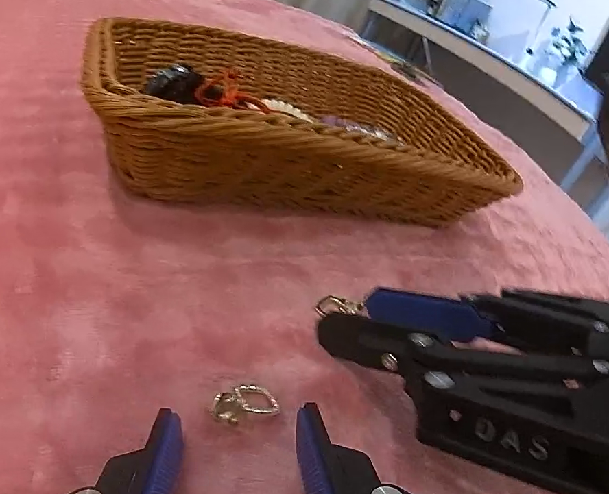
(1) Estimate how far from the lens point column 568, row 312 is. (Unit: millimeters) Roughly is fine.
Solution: Roughly 150 millimeters
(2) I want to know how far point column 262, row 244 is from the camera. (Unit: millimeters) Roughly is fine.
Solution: Roughly 204 millimeters
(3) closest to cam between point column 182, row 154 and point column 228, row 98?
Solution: Point column 182, row 154
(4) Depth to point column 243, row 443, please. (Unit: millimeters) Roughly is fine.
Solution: Roughly 121 millimeters
